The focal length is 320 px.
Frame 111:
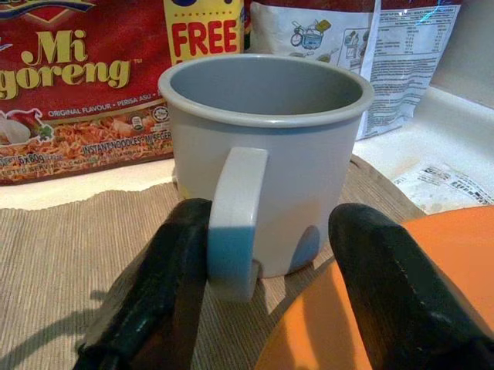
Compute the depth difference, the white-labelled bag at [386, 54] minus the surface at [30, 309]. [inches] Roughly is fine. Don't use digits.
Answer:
Four inches
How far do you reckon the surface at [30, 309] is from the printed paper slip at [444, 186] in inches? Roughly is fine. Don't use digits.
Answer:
Nine inches
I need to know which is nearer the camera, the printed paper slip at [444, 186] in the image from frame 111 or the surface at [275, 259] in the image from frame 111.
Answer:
The surface at [275, 259] in the image from frame 111
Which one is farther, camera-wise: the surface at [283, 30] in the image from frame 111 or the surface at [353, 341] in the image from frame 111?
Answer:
The surface at [283, 30] in the image from frame 111
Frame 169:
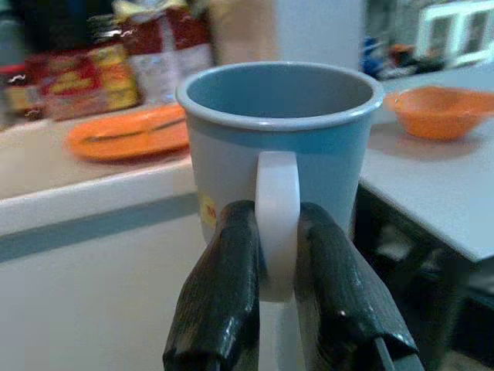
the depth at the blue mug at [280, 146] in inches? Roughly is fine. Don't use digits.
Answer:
Four inches
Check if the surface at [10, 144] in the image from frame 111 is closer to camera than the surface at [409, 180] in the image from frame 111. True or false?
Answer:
True
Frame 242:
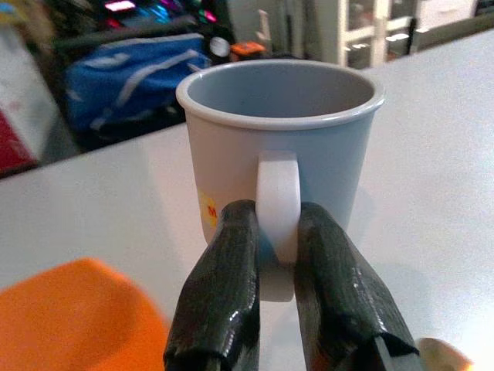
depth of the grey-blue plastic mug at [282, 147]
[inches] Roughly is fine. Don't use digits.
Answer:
Four inches
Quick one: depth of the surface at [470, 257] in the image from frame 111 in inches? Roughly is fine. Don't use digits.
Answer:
Five inches
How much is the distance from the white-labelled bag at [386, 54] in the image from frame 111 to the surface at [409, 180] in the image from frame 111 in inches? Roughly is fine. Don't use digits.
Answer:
Four inches
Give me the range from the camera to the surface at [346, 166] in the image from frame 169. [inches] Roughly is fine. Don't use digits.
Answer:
Five inches
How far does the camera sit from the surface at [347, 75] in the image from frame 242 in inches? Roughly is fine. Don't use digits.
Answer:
Six inches
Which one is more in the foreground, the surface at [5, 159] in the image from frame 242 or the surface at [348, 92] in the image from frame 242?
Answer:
The surface at [348, 92] in the image from frame 242
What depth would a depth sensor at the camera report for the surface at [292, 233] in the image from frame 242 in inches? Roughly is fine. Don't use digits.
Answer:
Three inches
